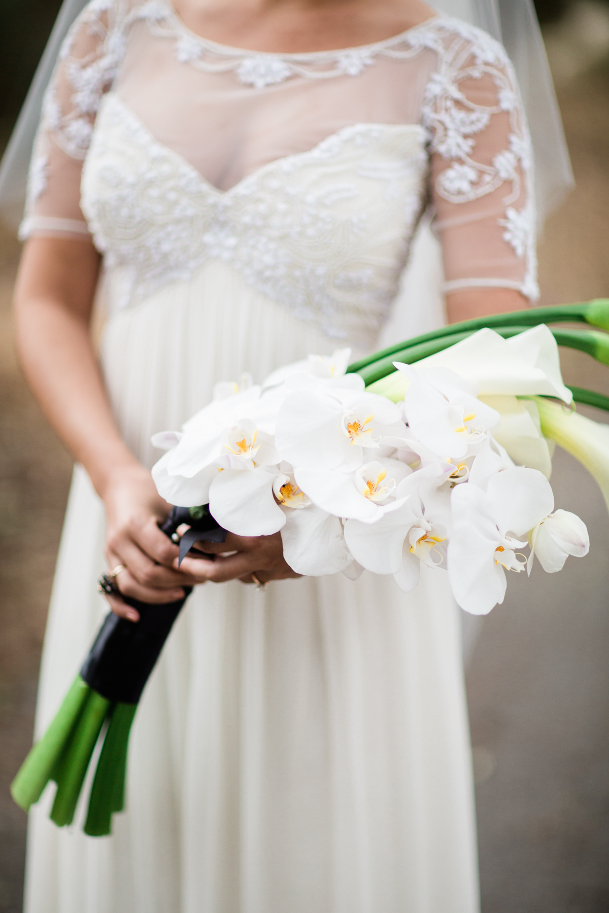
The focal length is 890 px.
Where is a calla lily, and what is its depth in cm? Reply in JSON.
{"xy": [496, 366], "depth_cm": 58.1}
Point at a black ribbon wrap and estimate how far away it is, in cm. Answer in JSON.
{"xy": [154, 627], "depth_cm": 75.4}
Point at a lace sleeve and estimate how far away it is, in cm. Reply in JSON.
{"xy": [481, 166], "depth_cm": 80.6}
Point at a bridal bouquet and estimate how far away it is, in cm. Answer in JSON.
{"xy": [390, 464], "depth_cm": 57.2}
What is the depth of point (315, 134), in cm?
83.2
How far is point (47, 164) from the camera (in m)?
0.917
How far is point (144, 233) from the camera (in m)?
0.858
